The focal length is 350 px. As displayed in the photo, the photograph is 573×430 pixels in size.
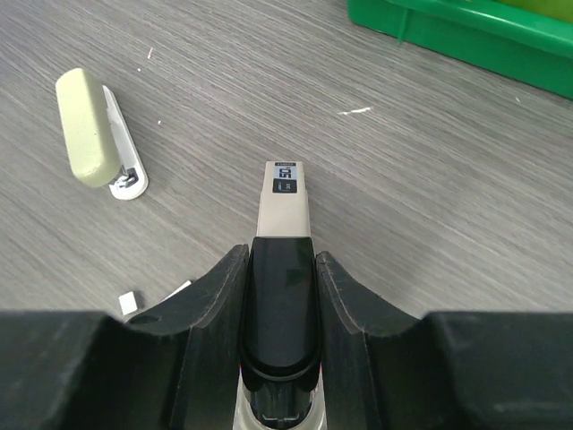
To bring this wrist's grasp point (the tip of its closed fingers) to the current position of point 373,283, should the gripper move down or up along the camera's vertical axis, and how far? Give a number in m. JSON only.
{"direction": "down", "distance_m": 0.029}

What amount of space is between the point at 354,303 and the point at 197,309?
0.038m

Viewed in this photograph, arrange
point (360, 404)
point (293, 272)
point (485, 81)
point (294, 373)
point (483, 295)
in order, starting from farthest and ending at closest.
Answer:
point (485, 81), point (483, 295), point (293, 272), point (294, 373), point (360, 404)

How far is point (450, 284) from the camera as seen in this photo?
0.759 feet

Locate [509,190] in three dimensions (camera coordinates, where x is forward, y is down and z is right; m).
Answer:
(0.236, -0.016, 0.151)

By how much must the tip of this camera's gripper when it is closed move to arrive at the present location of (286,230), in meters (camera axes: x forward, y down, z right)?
(0.011, -0.011, 0.002)

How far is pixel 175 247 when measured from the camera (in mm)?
268

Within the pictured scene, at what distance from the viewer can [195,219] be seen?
0.883ft

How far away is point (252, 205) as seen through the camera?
26.3cm

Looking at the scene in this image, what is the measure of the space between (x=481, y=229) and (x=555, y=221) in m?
0.047

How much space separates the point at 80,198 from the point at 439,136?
0.287m

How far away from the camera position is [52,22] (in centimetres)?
32.8

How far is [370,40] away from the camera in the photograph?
0.272 m

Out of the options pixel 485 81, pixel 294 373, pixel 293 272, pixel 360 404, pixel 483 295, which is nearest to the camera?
pixel 360 404

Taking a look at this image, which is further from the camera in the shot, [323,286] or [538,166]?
[538,166]

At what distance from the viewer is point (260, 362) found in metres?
0.112

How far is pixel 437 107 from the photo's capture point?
254 millimetres

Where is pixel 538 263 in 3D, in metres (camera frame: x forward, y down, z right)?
(0.225, 0.032, 0.163)

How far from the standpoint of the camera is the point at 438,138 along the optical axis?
0.820 feet

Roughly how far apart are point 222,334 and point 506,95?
260 millimetres

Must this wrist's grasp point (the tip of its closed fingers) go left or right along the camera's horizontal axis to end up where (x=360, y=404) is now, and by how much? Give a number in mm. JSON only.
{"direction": "right", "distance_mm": 17}

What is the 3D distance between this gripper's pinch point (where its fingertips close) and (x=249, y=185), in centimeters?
12.7

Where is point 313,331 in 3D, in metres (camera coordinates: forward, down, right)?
(0.121, 0.040, 0.009)

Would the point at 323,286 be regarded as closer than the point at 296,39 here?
Yes

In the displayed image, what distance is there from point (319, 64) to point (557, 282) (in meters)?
0.226

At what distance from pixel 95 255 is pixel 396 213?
0.234 m

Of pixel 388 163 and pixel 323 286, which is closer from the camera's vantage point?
pixel 323 286
